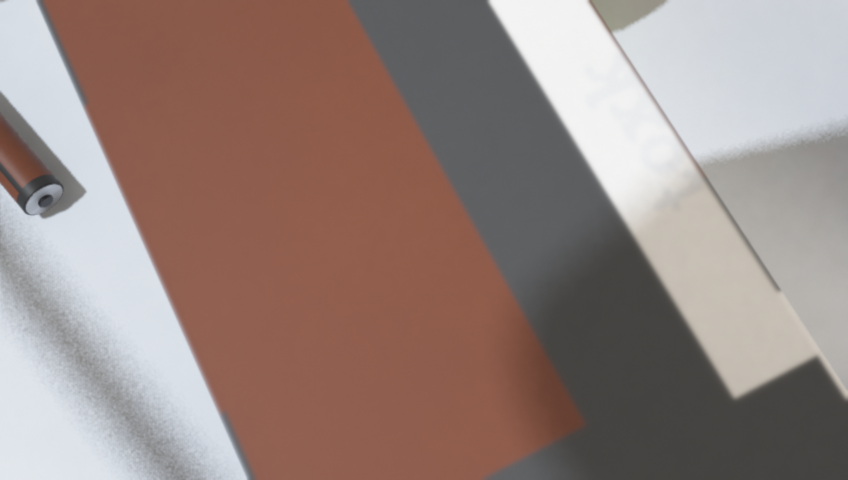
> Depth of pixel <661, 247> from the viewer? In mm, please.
120 mm
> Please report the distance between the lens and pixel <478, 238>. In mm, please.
120 mm
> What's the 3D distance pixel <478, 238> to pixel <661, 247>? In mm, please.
20 mm
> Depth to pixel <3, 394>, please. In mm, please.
331 mm
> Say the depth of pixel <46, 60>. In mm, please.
371 mm
